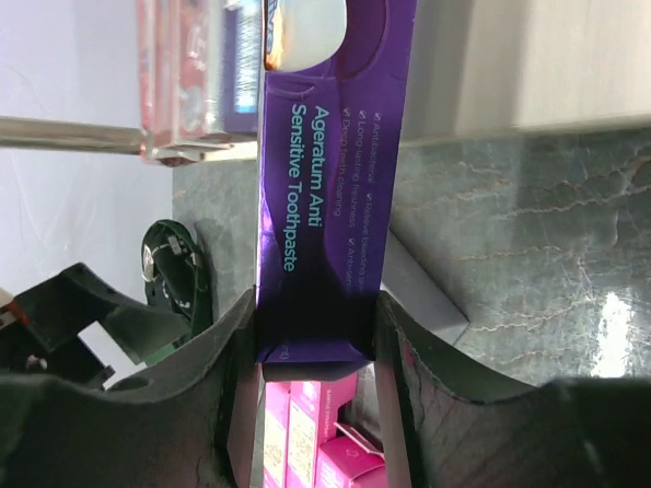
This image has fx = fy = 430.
- What depth would a depth sensor at the camera report for pixel (x=571, y=55)? Answer in metres. A rough figure will do. Digits only.
= 0.11
- Is pixel (x=427, y=256) less than 0.2 m out from the lens? Answer yes or no.
= No.
- what is distance of pixel (x=613, y=171) to the camera
Answer in metres. A rough figure will do. Digits only.
= 0.16
- Which object, pixel (x=506, y=387) or pixel (x=605, y=24), has more distance to the camera?
= pixel (x=605, y=24)
- i need the depth for pixel (x=19, y=199)
Answer in metres. A rough figure will do. Digits only.
= 0.63
- Estimate the camera's range to pixel (x=560, y=140). Answer in metres. A rough figure will do. Digits only.
= 0.18
- Not the pixel distance, the real one: how far is pixel (x=605, y=24) from pixel (x=427, y=256)? Answer in metres. A rough figure will do. Digits only.
= 0.15
